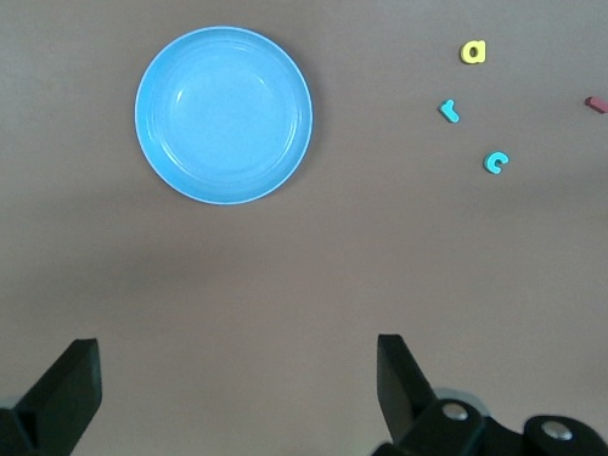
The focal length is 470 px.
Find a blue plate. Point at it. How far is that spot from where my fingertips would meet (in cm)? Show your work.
Where the fingertips would meet: pixel (241, 347), depth ≈ 16.4 cm
Blue plate: pixel (223, 103), depth ≈ 54.1 cm
Ahead = object depth - fingertip depth = 54.1 - 16.4 = 37.7 cm
Right of the fingertips ≈ -4.5 cm
Down from the fingertips ≈ -13.7 cm
Distance = √(ahead² + right² + down²) = √(37.7² + (-4.5)² + (-13.7)²) = 40.4 cm
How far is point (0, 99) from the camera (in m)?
0.548
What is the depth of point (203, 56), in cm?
52.8
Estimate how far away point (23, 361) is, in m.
0.613
